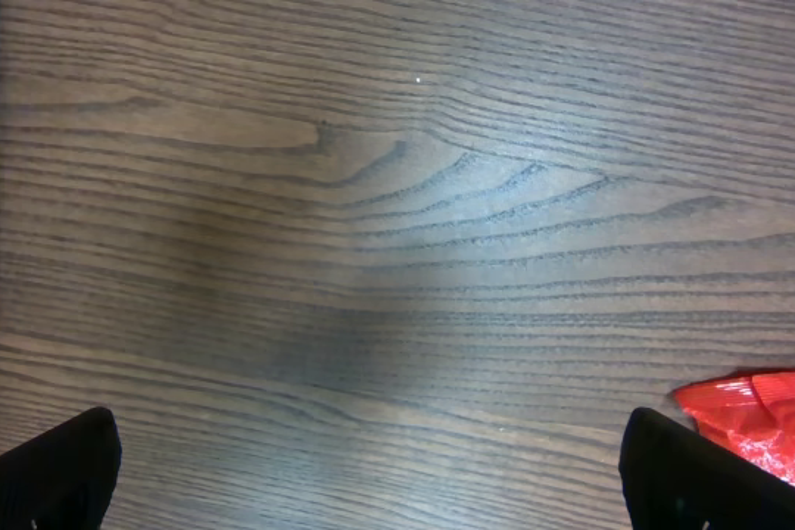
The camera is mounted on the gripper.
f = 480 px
What lateral offset do the fingertips have to make up to be aligned with the slim red packet? Roughly is fine.
=> Right: 19 centimetres
Tell me how much farther the gripper must advance to line up with the slim red packet. Roughly is fine.
=> 10 centimetres
